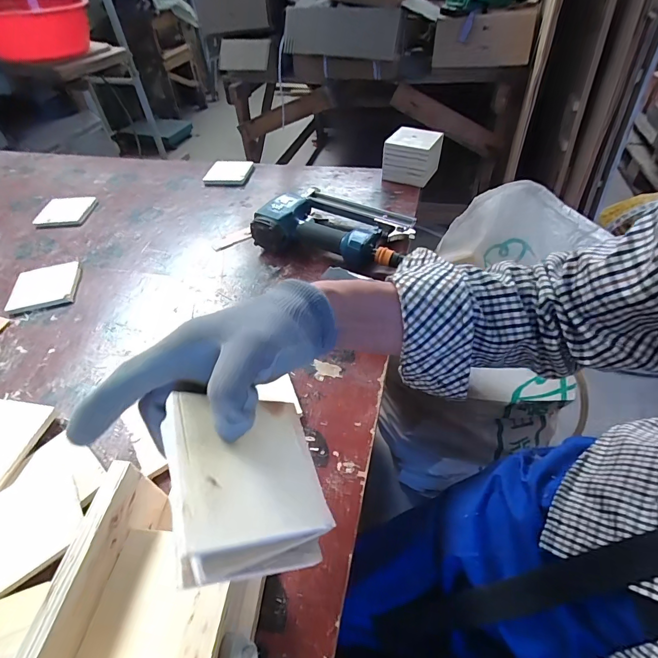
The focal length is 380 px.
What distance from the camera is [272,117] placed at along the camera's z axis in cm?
138.3

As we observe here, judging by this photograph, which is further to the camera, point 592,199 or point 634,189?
point 634,189

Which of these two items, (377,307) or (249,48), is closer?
(377,307)

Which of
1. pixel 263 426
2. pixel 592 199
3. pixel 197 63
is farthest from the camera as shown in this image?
pixel 197 63

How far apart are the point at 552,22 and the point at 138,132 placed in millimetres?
1883

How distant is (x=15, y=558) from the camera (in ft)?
1.060

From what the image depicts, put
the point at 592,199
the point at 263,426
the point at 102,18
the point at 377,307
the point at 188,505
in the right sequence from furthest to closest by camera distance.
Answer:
the point at 102,18 → the point at 592,199 → the point at 377,307 → the point at 263,426 → the point at 188,505

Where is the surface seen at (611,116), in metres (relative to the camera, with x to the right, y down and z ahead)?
(0.891, -0.670, 1.186)

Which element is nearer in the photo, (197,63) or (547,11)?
(547,11)

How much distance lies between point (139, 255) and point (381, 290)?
0.498m

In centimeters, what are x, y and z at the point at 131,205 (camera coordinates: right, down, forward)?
(-38.6, -24.1, 73.6)

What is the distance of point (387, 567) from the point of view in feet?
1.426

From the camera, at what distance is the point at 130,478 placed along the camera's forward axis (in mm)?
295

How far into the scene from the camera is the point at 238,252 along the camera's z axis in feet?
2.052

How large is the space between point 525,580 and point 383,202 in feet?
1.978

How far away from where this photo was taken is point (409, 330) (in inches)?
11.91

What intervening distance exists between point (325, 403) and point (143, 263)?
1.330ft

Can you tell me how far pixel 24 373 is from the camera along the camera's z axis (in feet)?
1.569

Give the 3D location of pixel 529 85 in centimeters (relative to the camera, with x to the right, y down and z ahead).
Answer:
(72.8, -88.6, 136.7)

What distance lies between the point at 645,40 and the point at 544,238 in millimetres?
837

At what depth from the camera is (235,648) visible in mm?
254

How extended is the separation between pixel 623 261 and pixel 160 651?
0.415 metres

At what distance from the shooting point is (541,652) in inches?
13.63
